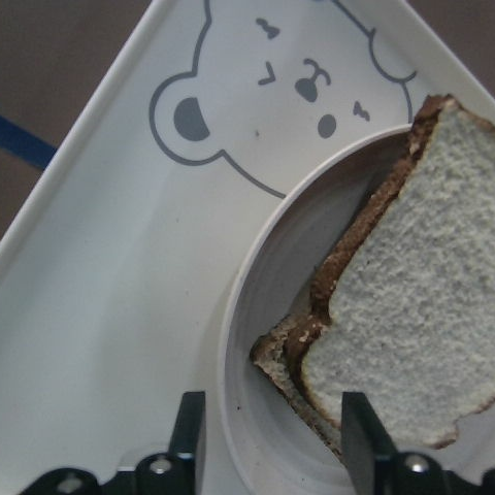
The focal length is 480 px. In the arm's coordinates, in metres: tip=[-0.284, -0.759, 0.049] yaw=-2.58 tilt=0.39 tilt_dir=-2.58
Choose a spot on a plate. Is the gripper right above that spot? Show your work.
Plate: pixel (277, 454)
Going straight down, the gripper lands at: (221, 371)
Error right in the picture ≈ 0.028 m
Error up in the picture ≈ -0.045 m
Picture right, in the arm's axes = (cos(yaw), sin(yaw)) = (cos(-2.58), sin(-2.58)) = (-0.846, -0.533)
Picture up, in the arm's axes = (-sin(yaw), cos(yaw)) = (0.533, -0.846)
Move = error right * picture right + error up * picture up = 0.028 * (-0.846, -0.533) + (-0.045) * (0.533, -0.846) = (-0.048, 0.023) m
New position = tip + move = (-0.284, -0.759) + (-0.048, 0.023) = (-0.332, -0.736) m
Length of the move = sqrt((-0.048)^2 + 0.023^2) = 0.053 m
Lined up (within 0.02 m)? 0.053 >= 0.02, so no
